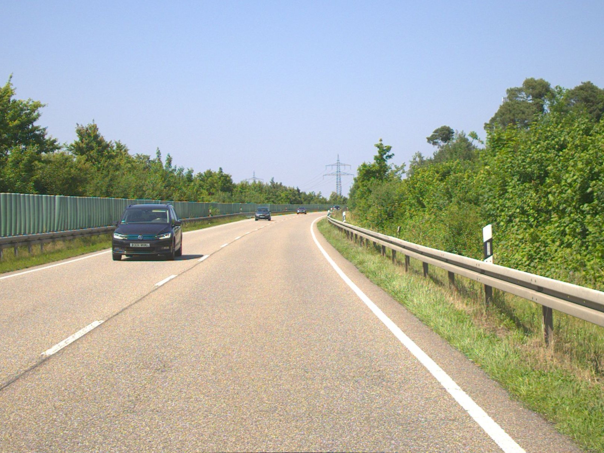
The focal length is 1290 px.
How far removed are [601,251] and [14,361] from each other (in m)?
16.3

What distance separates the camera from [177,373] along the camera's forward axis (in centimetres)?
1183

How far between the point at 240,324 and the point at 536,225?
13852mm

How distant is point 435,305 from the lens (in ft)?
60.7

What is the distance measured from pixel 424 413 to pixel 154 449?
7.62ft

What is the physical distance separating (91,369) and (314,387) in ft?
7.59

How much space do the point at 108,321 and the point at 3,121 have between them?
33.5 metres

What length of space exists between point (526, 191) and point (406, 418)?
76.1 ft

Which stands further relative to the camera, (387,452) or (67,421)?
(67,421)

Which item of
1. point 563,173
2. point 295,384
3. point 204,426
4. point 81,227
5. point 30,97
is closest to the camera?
point 204,426

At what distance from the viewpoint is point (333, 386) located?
35.8 feet

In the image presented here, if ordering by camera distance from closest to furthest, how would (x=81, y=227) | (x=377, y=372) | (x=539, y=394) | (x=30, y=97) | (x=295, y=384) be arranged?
1. (x=539, y=394)
2. (x=295, y=384)
3. (x=377, y=372)
4. (x=81, y=227)
5. (x=30, y=97)

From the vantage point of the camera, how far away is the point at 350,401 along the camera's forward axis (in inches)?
399

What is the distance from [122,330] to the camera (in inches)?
621

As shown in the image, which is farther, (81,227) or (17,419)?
(81,227)

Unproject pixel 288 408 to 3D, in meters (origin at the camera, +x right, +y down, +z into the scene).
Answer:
(-0.10, 1.36, 9.73)

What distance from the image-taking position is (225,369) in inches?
477

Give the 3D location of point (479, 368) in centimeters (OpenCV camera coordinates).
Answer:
(169, 134, 1234)

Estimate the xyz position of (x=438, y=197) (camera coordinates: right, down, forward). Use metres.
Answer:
(5.68, -1.17, 53.88)

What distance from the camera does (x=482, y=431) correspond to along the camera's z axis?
887cm

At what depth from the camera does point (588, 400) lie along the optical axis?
1006 cm

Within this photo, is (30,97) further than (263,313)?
Yes

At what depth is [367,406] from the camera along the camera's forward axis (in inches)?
391
